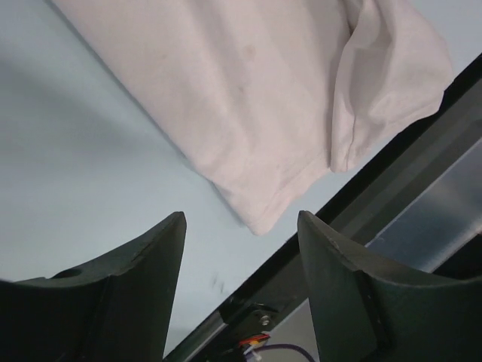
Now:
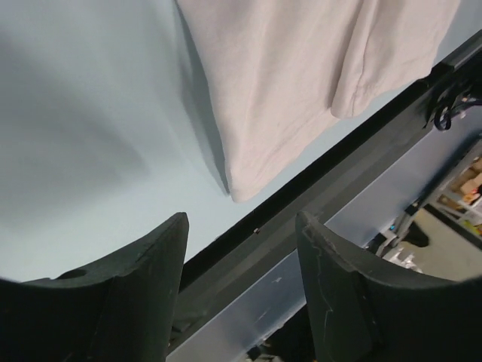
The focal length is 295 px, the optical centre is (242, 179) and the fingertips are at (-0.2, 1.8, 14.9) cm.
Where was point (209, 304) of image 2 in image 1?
[298, 289]
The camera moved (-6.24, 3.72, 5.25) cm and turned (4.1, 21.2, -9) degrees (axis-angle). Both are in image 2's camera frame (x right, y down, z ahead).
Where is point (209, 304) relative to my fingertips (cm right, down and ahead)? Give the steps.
In image 1: (298, 289)
Lens distortion: small
Without the rotation = (298, 289) rotated by (-4.1, -21.2, 9) degrees = (167, 314)
Parallax in x = 167 − 209 = -42 px
Pixels from centre = 167 − 242 = -75 px
Depth = (focal length × move right − pixels from centre × move ahead) ÷ parallax = (295 × (-6.24) − (-75) × 5.25) ÷ (-42) = (-1840.8 − (-393.75)) ÷ (-42) = -1447.05 ÷ (-42) = 34.5 cm
Right of the camera ≈ -3.9 cm
Down from the camera ≈ 14.8 cm
Offset = (right, down, depth) − fingertips = (-3.9, 14.8, 34.5) − (-0.2, 1.8, 14.9) = (-3.7, 13.0, 19.6) cm
Between the fingers? no
